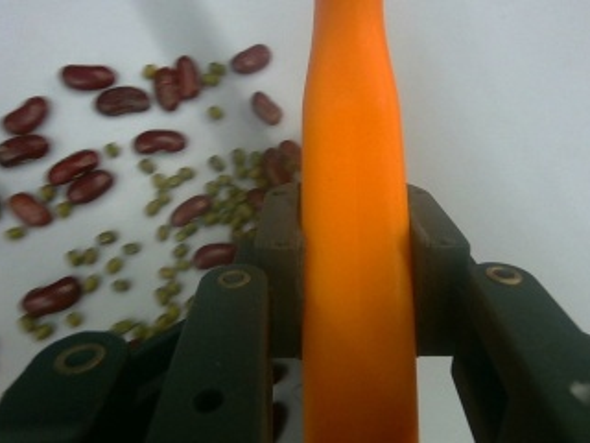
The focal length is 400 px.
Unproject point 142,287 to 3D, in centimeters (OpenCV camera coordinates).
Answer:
(-4.8, 2.1, 12.9)

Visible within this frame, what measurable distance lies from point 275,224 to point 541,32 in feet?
0.632

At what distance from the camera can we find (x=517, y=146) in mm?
174

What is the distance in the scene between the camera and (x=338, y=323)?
6.9cm

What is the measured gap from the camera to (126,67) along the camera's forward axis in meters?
0.141

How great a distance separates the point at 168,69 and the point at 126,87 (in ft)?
0.051

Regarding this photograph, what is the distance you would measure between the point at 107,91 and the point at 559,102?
196 millimetres

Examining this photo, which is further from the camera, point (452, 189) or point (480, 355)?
point (452, 189)

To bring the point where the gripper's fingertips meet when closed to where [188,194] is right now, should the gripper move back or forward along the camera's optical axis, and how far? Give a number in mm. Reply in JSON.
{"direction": "forward", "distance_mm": 26}

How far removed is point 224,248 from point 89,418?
0.285 feet

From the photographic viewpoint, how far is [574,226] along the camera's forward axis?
174 millimetres

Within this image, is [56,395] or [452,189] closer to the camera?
[56,395]

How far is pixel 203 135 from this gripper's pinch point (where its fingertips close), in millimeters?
66

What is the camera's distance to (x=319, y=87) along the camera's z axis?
0.078m

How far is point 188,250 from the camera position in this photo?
0.134m

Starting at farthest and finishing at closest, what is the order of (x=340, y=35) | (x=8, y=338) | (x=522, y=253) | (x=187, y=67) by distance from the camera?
1. (x=522, y=253)
2. (x=187, y=67)
3. (x=8, y=338)
4. (x=340, y=35)

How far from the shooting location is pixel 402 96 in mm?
165

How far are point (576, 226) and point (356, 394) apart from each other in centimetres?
16.0

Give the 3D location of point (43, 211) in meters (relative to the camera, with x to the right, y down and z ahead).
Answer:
(-0.077, -0.003, 0.125)

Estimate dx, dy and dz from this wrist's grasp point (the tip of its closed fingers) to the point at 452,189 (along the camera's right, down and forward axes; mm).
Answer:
(51, -20, 50)

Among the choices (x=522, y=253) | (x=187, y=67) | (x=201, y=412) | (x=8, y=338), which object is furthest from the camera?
(x=522, y=253)

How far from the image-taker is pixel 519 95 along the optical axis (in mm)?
180

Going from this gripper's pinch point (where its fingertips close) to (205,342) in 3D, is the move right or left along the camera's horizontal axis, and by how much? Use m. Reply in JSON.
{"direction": "left", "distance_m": 0.027}

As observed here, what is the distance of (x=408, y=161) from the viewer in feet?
0.524

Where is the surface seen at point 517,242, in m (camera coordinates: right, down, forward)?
(0.094, 0.009, 0.165)
